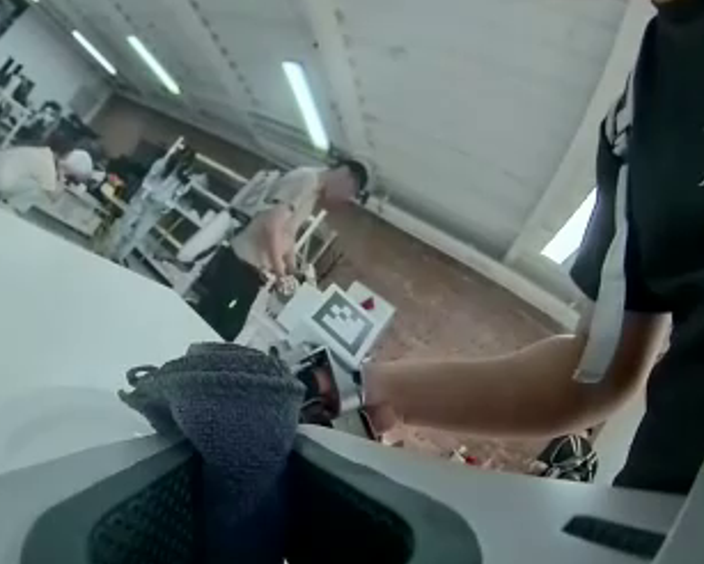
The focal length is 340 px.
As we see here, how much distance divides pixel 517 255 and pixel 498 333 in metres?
0.954

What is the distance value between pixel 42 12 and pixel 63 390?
6.947 metres

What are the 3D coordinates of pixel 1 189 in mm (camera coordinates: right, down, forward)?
(-2703, -723, 1750)

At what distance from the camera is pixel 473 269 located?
455.9cm

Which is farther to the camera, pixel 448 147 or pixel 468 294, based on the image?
pixel 468 294

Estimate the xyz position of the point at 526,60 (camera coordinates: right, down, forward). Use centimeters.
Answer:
(122.8, -137.8, 206.3)

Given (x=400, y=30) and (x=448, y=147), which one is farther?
(x=448, y=147)

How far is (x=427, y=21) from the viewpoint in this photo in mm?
2172

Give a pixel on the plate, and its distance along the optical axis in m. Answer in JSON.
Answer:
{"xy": [37, 423], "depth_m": 0.151}

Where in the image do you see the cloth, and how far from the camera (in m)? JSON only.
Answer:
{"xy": [228, 457], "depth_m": 0.080}

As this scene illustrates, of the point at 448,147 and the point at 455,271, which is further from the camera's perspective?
the point at 455,271

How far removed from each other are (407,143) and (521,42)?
74.11 inches

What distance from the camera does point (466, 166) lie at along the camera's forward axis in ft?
11.537

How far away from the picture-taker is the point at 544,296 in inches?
157.34

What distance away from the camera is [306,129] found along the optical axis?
4589 mm

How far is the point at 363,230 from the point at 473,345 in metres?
2.025

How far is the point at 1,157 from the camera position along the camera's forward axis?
1.746 m

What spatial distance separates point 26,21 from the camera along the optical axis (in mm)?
2956

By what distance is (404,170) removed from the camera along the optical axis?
428.1 cm
